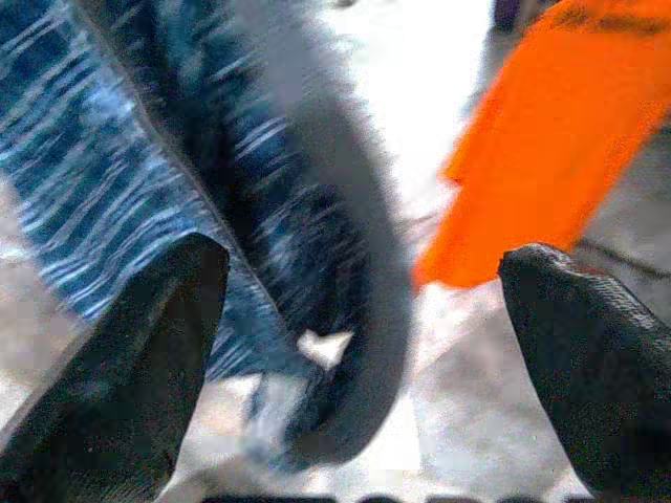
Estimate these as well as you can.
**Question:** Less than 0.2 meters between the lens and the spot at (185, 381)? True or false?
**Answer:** true

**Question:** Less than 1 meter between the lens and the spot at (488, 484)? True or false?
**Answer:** true

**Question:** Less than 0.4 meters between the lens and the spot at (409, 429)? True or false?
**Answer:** false

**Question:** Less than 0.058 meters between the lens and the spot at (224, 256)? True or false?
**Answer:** false

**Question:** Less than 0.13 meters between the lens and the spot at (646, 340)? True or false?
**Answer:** true

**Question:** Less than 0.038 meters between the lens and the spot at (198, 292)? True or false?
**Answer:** false

